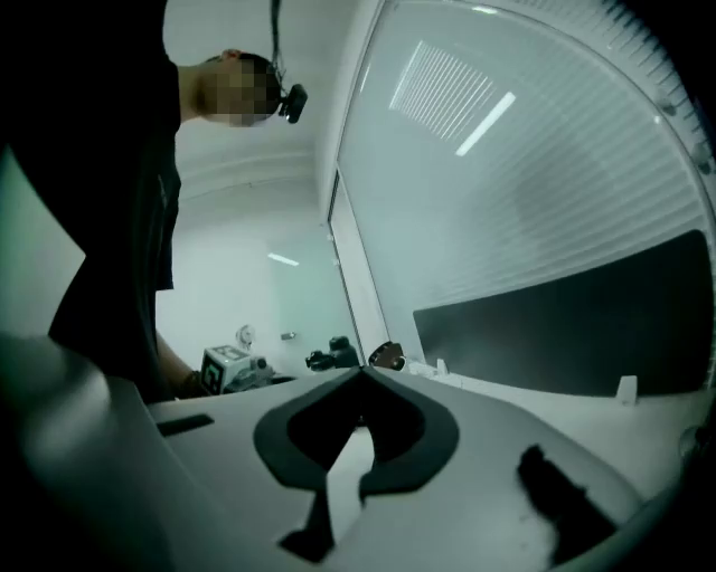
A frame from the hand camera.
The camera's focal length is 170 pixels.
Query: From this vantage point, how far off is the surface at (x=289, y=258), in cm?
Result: approx. 228.4cm
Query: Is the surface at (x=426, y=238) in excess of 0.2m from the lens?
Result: yes
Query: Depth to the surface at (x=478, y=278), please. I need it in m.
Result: approx. 0.423m
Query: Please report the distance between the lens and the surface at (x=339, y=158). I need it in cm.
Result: approx. 139.2cm
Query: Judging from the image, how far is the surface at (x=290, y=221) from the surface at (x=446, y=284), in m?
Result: approx. 2.534m
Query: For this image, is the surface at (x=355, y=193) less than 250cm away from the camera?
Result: yes
